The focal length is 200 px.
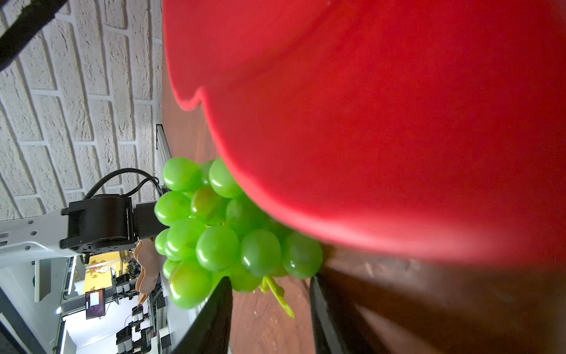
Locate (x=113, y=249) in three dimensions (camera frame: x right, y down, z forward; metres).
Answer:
(-0.269, 0.123, 0.339)

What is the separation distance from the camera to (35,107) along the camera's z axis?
0.454m

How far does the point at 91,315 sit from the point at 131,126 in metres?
3.263

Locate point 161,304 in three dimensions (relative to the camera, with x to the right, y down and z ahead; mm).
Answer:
(-378, 428, 686)

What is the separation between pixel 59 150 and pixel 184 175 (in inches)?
25.82

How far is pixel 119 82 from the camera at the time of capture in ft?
1.661

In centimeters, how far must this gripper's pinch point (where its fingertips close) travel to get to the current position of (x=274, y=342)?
6.7

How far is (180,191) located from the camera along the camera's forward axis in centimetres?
10.9

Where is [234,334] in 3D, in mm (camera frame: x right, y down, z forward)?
(-35, 144, 190)

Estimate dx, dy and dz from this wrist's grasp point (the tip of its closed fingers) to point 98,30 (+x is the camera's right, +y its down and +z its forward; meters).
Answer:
(-0.380, -0.344, 0.343)

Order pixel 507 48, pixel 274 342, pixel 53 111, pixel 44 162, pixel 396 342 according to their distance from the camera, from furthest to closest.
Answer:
pixel 44 162 → pixel 53 111 → pixel 274 342 → pixel 396 342 → pixel 507 48

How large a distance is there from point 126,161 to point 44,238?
0.374 metres

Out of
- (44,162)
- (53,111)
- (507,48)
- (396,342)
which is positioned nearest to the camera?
(507,48)

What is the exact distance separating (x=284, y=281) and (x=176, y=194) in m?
0.079

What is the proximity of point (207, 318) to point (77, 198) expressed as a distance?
31.02 inches

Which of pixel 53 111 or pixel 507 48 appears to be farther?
pixel 53 111

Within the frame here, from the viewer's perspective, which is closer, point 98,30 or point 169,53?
point 169,53

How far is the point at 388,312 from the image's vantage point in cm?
6.9

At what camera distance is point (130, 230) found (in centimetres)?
35.2

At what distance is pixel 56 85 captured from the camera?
1.481 feet

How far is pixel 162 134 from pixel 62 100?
21.6 centimetres

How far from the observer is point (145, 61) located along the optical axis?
509 mm

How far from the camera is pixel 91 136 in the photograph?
0.538 meters

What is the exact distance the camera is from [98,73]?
0.476 m

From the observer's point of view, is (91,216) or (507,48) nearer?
(507,48)

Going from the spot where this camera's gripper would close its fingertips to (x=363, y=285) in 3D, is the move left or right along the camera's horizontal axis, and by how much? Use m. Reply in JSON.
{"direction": "right", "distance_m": 0.037}

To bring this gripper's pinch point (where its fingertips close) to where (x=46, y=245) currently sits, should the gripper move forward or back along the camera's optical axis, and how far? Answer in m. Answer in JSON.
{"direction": "forward", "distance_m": 0.194}
